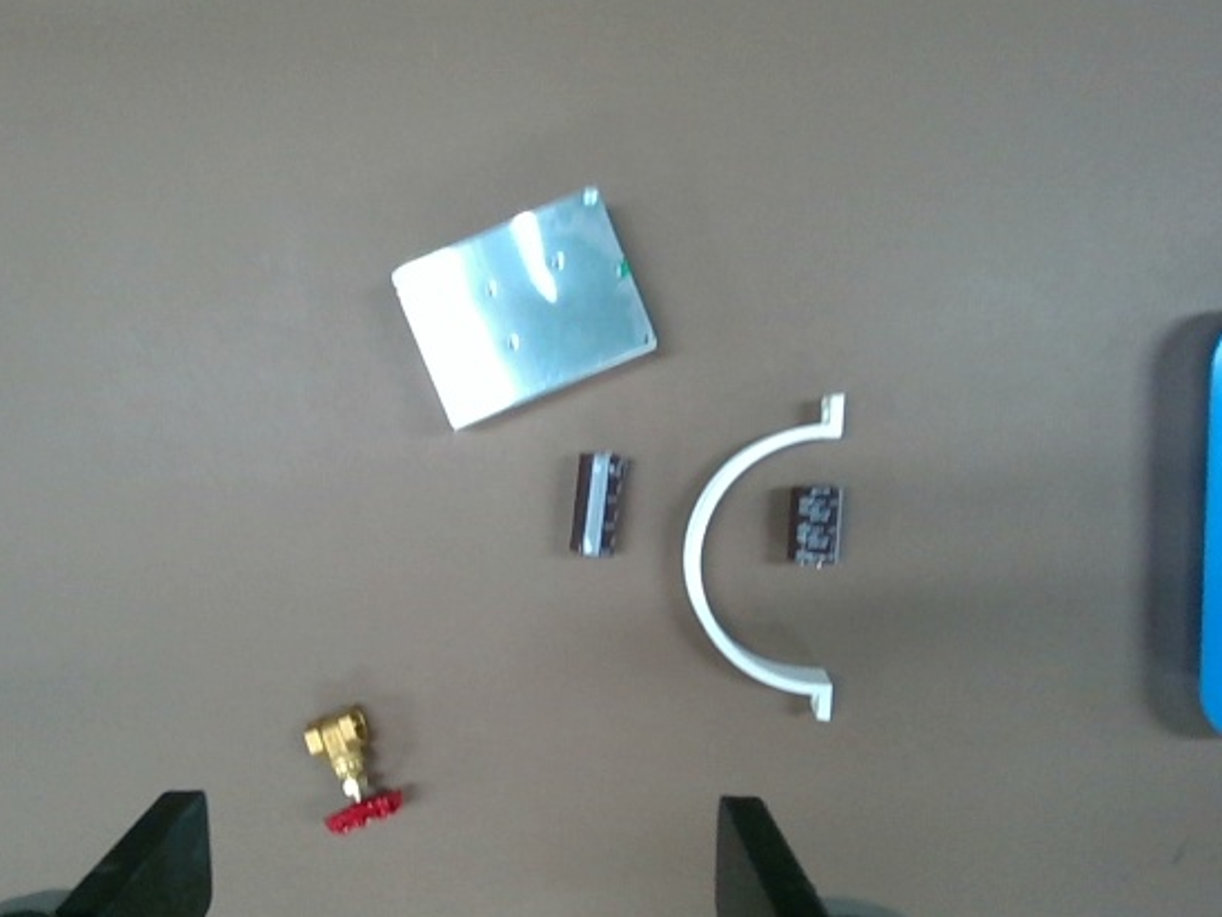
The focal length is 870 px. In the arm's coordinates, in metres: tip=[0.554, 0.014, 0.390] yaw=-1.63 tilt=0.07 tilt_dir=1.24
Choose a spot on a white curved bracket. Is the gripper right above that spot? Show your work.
White curved bracket: pixel (809, 684)
Where the gripper would land: (542, 569)
Error right in the picture: about 0.164 m
Error up in the picture: about -0.070 m
Picture right, in the arm's axes = (cos(yaw), sin(yaw)) = (cos(-1.63), sin(-1.63)) = (-0.059, -0.998)
Picture up, in the arm's axes = (-sin(yaw), cos(yaw)) = (0.998, -0.059)
Move = error right * picture right + error up * picture up = 0.164 * (-0.059, -0.998) + (-0.070) * (0.998, -0.059) = (-0.080, -0.160) m
New position = tip + move = (0.554, 0.014) + (-0.080, -0.160) = (0.474, -0.146) m
Distance to move = sqrt((-0.080)^2 + (-0.160)^2) = 0.179 m
Lined up (within 0.02 m)? 0.179 >= 0.02, so no
